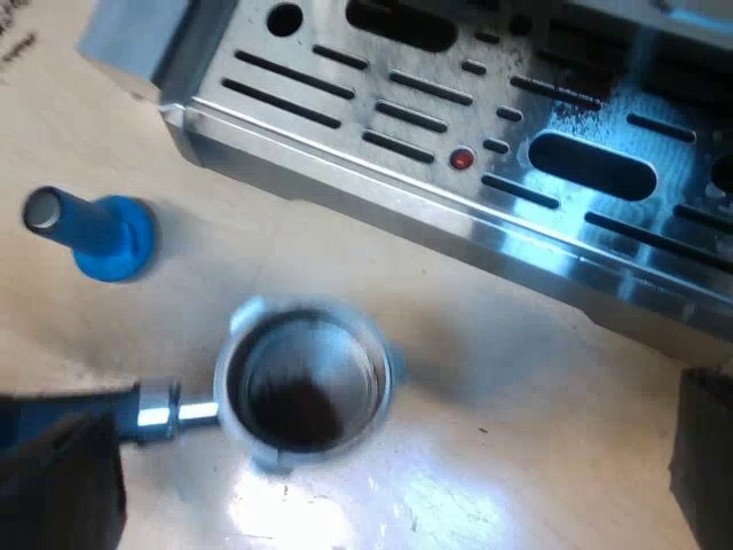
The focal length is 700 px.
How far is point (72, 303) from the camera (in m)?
0.41
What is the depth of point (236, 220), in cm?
40.3
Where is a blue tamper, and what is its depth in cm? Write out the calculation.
Position in the image: (103, 235)
Endpoints: (27, 228), (158, 244)
Size in pixels = sqrt((158 - 27)**2 + (244 - 228)**2) = 132 px
Physical size ~ 7.3 cm
Depth = focal length * physical size / size in pixels = 700 * 7.3 / 132 = 38.7 cm
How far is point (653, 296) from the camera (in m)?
0.30
